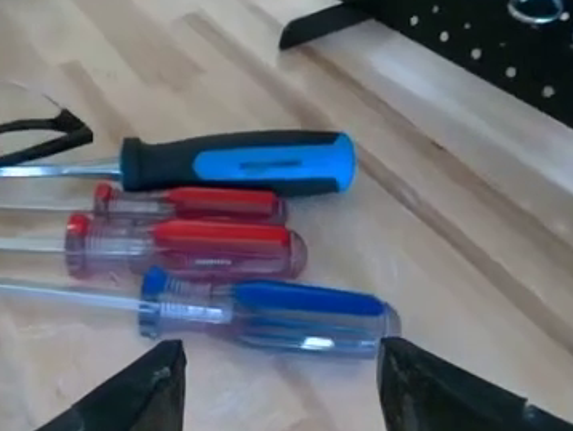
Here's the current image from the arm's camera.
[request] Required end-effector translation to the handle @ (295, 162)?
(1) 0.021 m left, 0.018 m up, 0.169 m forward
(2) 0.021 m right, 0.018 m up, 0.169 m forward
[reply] (2)
